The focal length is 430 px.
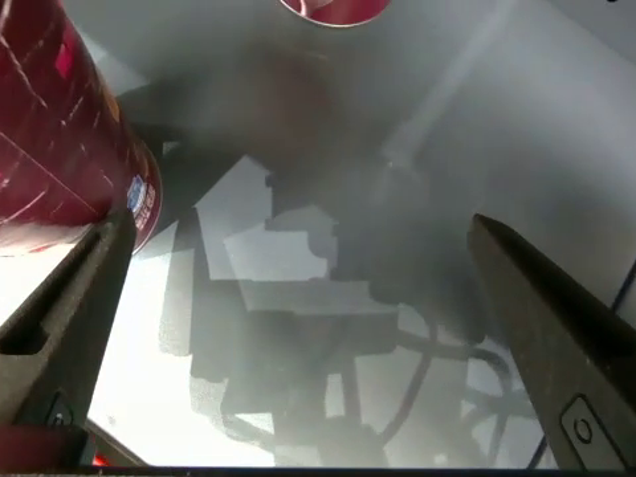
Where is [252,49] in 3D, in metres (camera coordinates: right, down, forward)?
(-0.031, -0.088, 0.199)

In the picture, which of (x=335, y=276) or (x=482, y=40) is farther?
(x=482, y=40)

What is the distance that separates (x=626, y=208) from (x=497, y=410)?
0.384 ft

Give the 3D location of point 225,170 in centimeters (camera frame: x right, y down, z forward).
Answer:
(-4.0, -3.0, 18.6)

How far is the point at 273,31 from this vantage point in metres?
0.20

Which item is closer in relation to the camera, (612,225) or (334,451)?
(334,451)

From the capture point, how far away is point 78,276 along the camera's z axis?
0.09 meters

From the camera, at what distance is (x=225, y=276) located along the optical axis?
0.18 m

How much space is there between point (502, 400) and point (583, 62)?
0.571 feet

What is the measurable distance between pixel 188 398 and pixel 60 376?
10.0 centimetres

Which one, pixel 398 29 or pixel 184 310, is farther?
pixel 398 29

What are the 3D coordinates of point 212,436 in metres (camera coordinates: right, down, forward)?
(-0.041, 0.078, 0.167)

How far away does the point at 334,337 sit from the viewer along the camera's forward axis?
0.18 m

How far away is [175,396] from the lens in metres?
0.17

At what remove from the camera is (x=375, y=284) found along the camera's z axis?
0.637 feet

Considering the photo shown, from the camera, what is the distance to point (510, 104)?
0.731ft

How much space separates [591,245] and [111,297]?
0.702 feet

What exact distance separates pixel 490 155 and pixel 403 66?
60mm

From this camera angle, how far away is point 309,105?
0.657ft

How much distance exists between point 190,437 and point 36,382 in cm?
11.2

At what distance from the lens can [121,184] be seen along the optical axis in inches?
4.45
